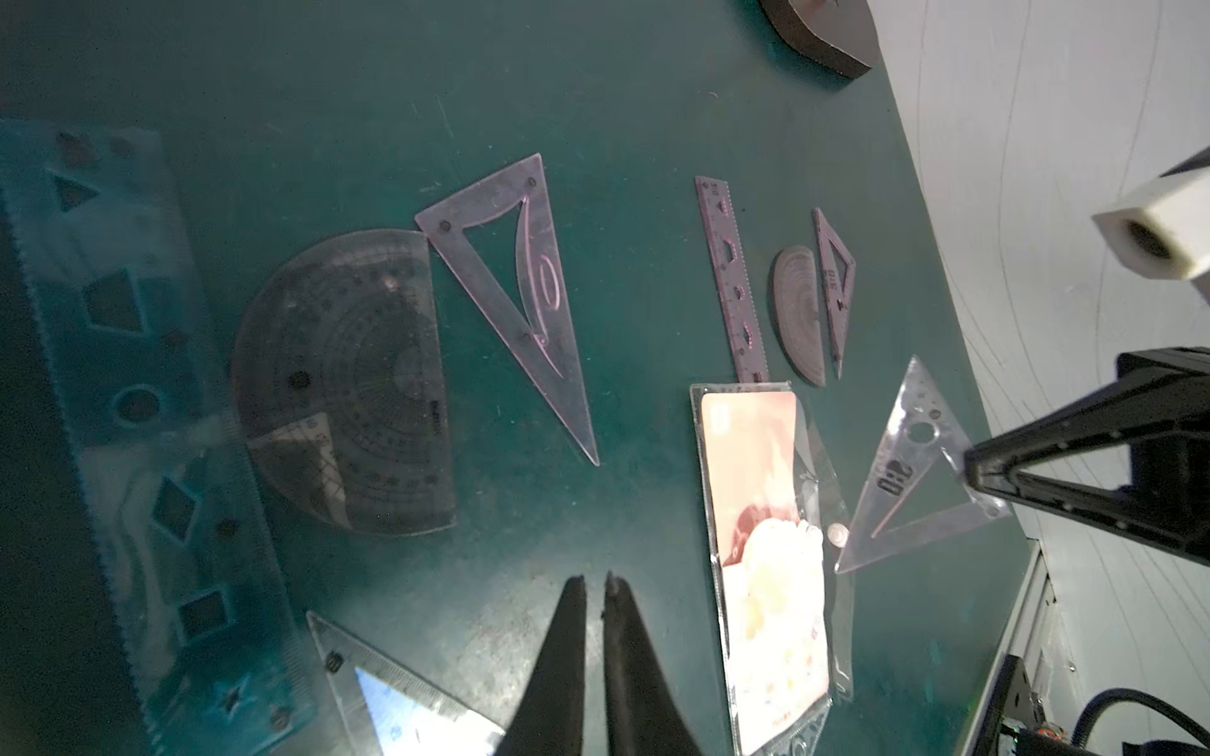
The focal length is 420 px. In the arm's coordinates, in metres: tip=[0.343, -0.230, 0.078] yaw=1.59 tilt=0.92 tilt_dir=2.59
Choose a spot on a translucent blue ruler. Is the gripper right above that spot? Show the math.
Translucent blue ruler: pixel (203, 489)
Spot straight below the gripper: (491, 566)
Offset right in the image: about -0.080 m
Offset up in the image: about 0.025 m
Image right, in the arm's axes = (cos(yaw), sin(yaw)) = (cos(1.59), sin(1.59)) = (-0.019, 1.000)
Image up, in the arm's axes = (-sin(yaw), cos(yaw)) = (-1.000, -0.019)
Move = offset right * image right + offset up * image up = -0.080 * (-0.019, 1.000) + 0.025 * (-1.000, -0.019) = (-0.023, -0.080) m
New position = tip + move = (0.343, -0.230) + (-0.023, -0.080) = (0.320, -0.310) m
Distance to move = sqrt((-0.023)^2 + (-0.080)^2) = 0.083 m
Lined up (within 0.02 m)? 0.083 >= 0.02, so no
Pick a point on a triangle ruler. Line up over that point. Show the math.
Triangle ruler: pixel (539, 334)
Spot straight below the gripper: (491, 566)
Offset right in the image: about 0.014 m
Offset up in the image: about 0.081 m
Image right, in the arm's axes = (cos(yaw), sin(yaw)) = (cos(1.59), sin(1.59)) = (-0.019, 1.000)
Image up, in the arm's axes = (-sin(yaw), cos(yaw)) = (-1.000, -0.019)
Move = offset right * image right + offset up * image up = 0.014 * (-0.019, 1.000) + 0.081 * (-1.000, -0.019) = (-0.081, 0.012) m
New position = tip + move = (0.343, -0.230) + (-0.081, 0.012) = (0.262, -0.218) m
Distance to move = sqrt((-0.081)^2 + 0.012^2) = 0.082 m
Lined up before moving (within 0.02 m)? 0.082 >= 0.02, so no
